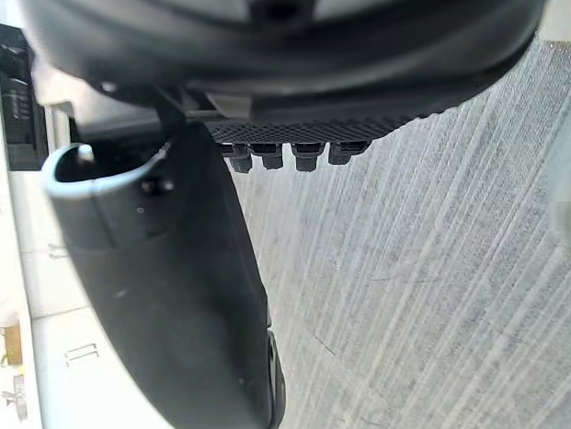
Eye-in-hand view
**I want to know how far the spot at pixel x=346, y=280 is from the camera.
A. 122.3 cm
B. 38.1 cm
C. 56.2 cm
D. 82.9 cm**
D. 82.9 cm

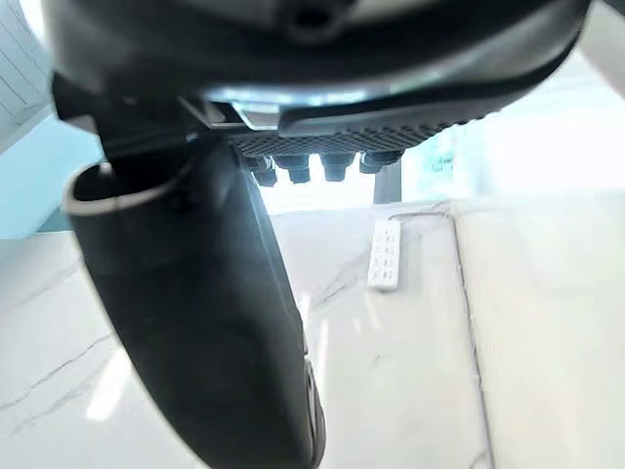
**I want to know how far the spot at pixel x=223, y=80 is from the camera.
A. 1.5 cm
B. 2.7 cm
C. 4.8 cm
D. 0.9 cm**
C. 4.8 cm

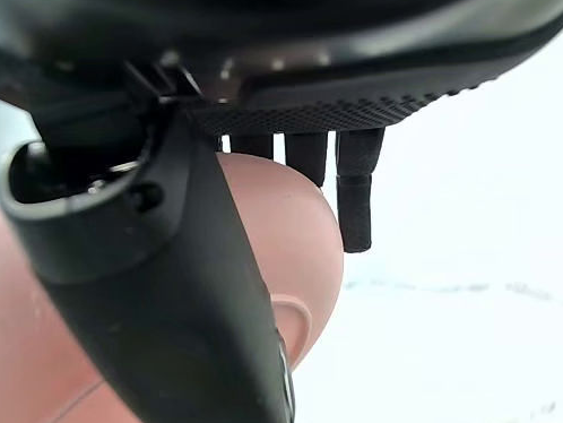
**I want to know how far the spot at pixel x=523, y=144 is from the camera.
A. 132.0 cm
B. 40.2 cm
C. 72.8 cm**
B. 40.2 cm

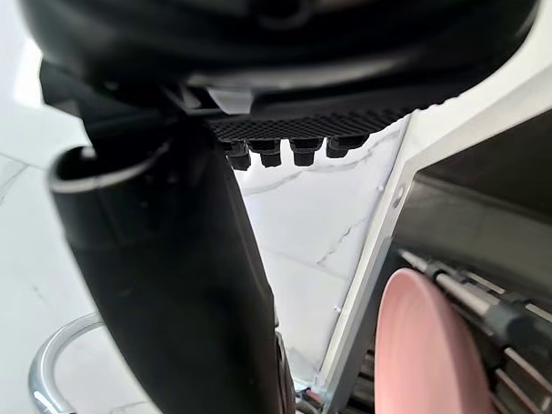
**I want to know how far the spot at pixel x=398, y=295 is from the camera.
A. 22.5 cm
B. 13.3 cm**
A. 22.5 cm

